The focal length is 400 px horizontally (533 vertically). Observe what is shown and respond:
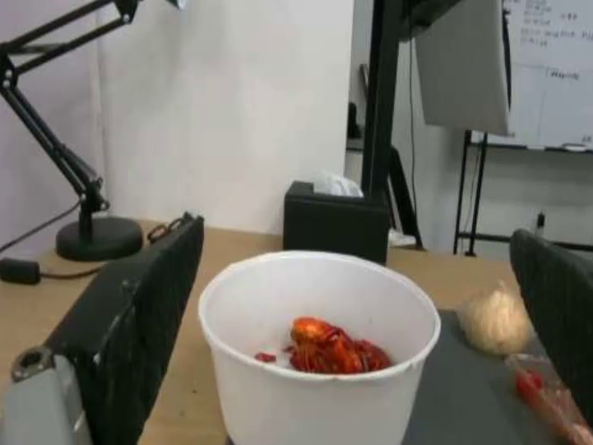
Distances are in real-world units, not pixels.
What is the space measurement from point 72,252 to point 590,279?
0.76 metres

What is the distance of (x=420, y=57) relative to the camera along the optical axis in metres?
1.95

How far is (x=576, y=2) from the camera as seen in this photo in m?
2.49

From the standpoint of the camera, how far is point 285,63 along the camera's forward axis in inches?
32.82

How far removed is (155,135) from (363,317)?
61.7 cm

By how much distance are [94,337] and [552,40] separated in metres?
3.15

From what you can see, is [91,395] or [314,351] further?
[314,351]

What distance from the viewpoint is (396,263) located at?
77.7cm

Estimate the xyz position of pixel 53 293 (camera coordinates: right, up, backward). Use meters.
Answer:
(-0.353, -0.078, -0.602)

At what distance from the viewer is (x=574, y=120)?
261.3 centimetres

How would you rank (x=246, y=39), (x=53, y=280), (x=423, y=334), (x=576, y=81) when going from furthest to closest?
1. (x=576, y=81)
2. (x=246, y=39)
3. (x=53, y=280)
4. (x=423, y=334)

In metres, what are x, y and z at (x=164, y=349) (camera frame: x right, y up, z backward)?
(-0.034, -0.025, -0.106)

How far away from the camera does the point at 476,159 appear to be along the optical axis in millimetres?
2882

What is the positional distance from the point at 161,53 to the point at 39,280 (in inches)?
16.60

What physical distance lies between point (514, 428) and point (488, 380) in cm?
6.8

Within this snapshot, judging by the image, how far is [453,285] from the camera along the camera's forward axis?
703 mm

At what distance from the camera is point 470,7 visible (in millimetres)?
1625

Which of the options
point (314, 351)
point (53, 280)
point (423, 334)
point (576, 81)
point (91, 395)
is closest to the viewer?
point (91, 395)

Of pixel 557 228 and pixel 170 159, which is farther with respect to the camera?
pixel 557 228

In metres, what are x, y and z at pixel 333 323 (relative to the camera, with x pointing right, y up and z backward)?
(0.046, -0.093, -0.483)

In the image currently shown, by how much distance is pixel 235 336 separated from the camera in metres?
0.43

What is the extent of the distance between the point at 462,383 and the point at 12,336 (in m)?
0.55

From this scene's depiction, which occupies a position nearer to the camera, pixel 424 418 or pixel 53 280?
pixel 424 418
